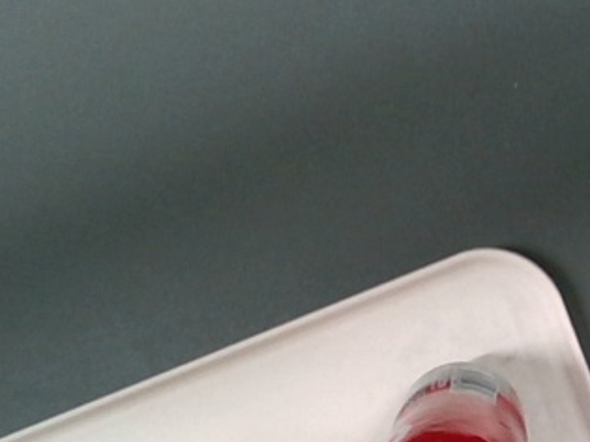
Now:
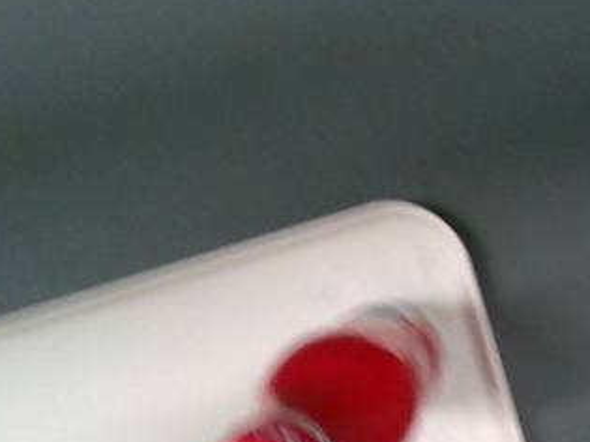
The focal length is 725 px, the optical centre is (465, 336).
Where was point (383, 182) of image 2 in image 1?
[468, 232]
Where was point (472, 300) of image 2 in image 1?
[573, 353]
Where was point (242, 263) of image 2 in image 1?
[332, 326]
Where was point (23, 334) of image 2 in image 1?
[125, 412]
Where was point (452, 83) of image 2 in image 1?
[533, 124]
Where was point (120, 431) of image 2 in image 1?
out of view
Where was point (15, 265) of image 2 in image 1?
[115, 344]
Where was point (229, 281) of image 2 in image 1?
[320, 346]
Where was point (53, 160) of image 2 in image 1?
[145, 239]
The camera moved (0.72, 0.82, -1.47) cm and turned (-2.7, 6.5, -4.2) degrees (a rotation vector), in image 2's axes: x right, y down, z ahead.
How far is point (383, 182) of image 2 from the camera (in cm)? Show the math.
Match in image 1: (468, 232)
Lens distortion: small
With the camera's turn undone = (468, 232) rotated by (2.7, -6.5, 4.2) degrees = (394, 194)
Shift in y = 194 − 182 = 12 px
Pixels from centre = 194 − 336 = -142 px
Depth = (focal length × move down − pixels from centre × move ahead) / shift = (725 × 0.82 − (-142) × (-1.47)) / 12 = (594.5 − 208.74) / 12 = 385.76 / 12 = 32.1 cm
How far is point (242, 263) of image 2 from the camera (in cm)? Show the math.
Match in image 1: (332, 326)
Lens distortion: small
With the camera's turn undone = (332, 326) rotated by (2.7, -6.5, 4.2) degrees = (247, 278)
Shift in y = 278 − 263 = 15 px
Pixels from centre = 278 − 336 = -58 px
Depth = (focal length × move down − pixels from centre × move ahead) / shift = (725 × 0.82 − (-58) × (-1.47)) / 15 = (594.5 − 85.26) / 15 = 509.24 / 15 = 33.9 cm
